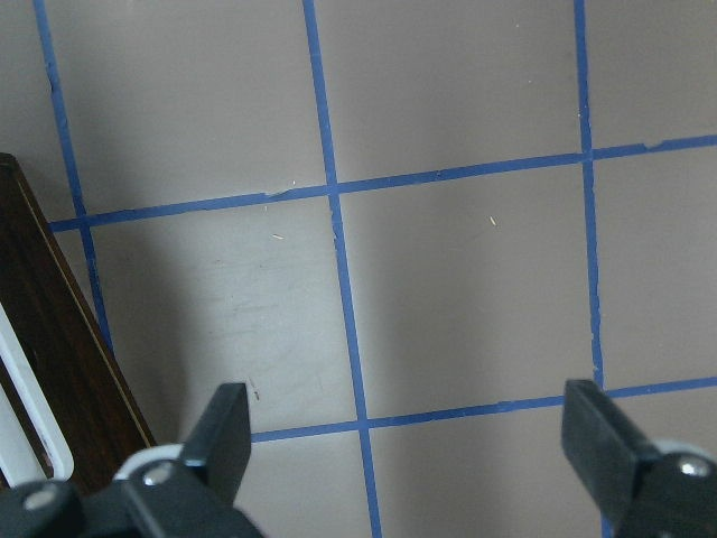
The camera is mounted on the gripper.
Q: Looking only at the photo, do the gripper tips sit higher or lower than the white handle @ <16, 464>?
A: Higher.
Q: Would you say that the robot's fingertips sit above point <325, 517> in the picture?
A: Yes.
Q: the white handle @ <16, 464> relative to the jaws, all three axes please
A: Left by 24.0 centimetres / down by 12.2 centimetres / forward by 14.8 centimetres.
